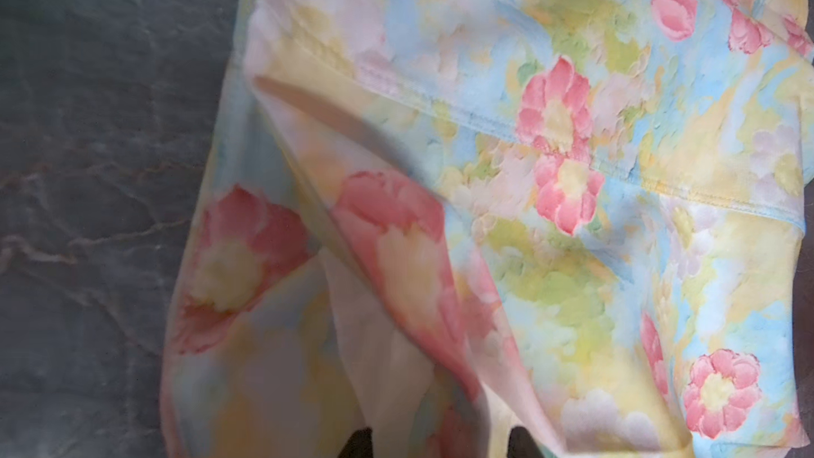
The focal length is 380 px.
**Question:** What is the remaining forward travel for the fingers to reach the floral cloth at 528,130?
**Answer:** Still 3.3 inches.

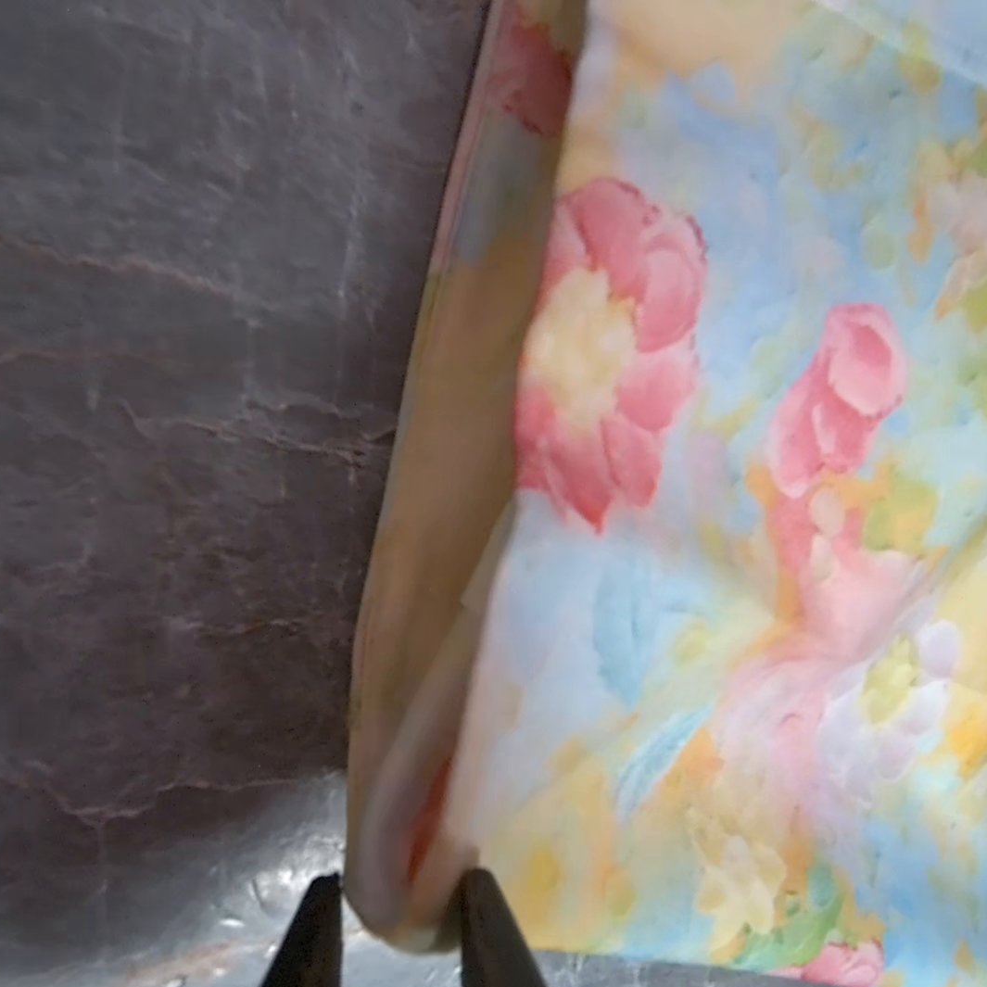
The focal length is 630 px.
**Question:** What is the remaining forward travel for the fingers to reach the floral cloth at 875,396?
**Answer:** Still 2.3 inches.

